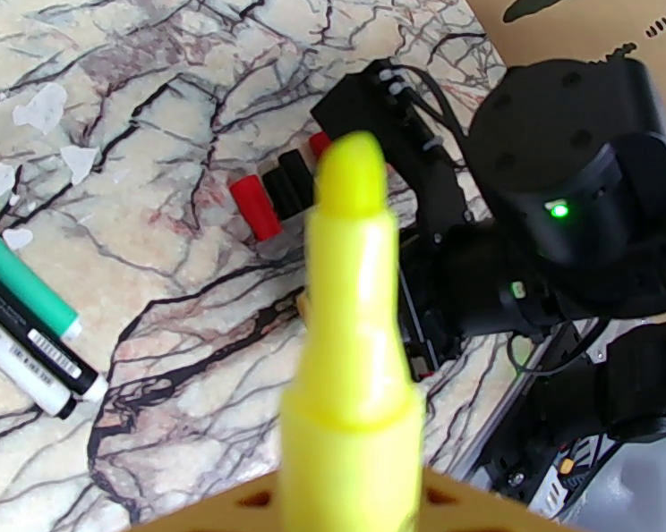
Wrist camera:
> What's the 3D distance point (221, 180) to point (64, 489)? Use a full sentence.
Taking depth into account, point (221, 180) and point (64, 489) are 199 millimeters apart.
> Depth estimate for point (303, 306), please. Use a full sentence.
Seen from the camera, point (303, 306) lies at a depth of 354 millimeters.
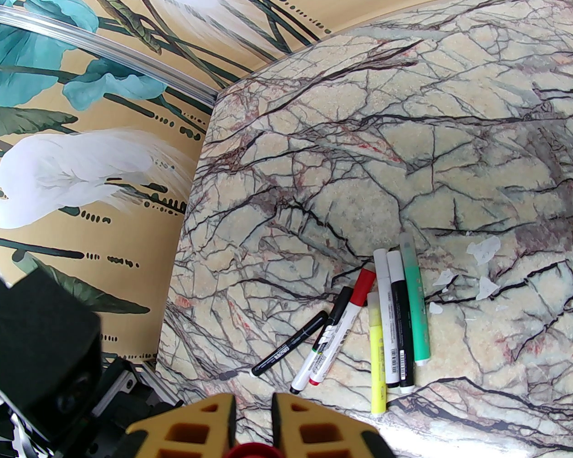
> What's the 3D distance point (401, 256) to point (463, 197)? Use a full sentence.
Taking depth into account, point (401, 256) and point (463, 197) are 89 millimeters apart.
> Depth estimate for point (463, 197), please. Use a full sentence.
Seen from the camera, point (463, 197) lies at a depth of 265 millimeters.
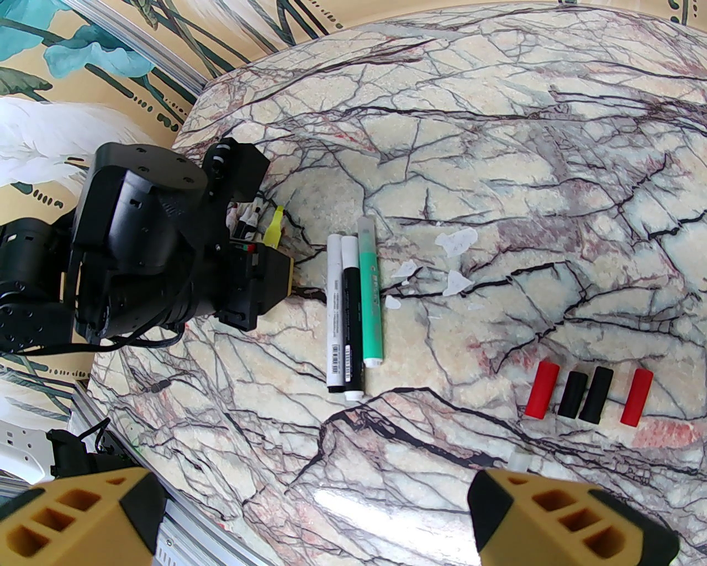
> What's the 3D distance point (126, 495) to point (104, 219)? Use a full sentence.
Taking depth into account, point (126, 495) and point (104, 219) are 152 millimeters apart.
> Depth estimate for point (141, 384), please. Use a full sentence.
Seen from the camera, point (141, 384) lies at a depth of 474 millimeters.
